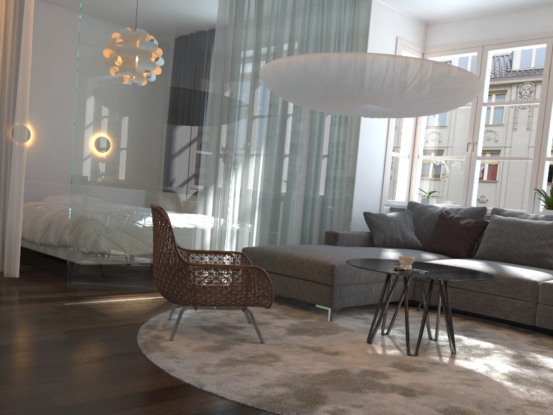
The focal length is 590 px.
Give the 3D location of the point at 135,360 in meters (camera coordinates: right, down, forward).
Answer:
(-0.66, 0.72, 2.74)

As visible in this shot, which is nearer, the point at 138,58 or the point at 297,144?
the point at 138,58

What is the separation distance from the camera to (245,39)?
15.6 ft

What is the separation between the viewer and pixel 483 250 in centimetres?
486

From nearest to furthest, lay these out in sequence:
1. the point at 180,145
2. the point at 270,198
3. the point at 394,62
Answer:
the point at 394,62 < the point at 180,145 < the point at 270,198

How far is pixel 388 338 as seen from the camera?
3.56 meters

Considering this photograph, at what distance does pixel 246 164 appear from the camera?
485 centimetres

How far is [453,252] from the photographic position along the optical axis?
16.5ft

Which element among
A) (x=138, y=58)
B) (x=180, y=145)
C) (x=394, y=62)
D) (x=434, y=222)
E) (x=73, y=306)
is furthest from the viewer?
(x=434, y=222)

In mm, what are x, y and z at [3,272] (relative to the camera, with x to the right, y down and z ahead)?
(-2140, 510, 4647)

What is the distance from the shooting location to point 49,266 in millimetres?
5112

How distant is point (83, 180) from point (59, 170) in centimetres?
354

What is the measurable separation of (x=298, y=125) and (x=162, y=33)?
1.48m

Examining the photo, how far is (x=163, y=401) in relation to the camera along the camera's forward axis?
87.9 inches

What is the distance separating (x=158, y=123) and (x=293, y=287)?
151cm

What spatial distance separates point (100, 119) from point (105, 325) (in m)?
1.40

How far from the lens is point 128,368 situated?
8.57 feet

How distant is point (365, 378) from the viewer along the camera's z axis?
8.89 ft

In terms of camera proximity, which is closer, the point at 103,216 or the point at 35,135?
the point at 103,216

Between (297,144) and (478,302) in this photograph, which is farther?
(297,144)

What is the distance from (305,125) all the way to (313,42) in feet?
2.36

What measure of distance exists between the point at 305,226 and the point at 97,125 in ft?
7.06

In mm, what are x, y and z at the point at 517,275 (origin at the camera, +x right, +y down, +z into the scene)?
(1680, 474, 4059)
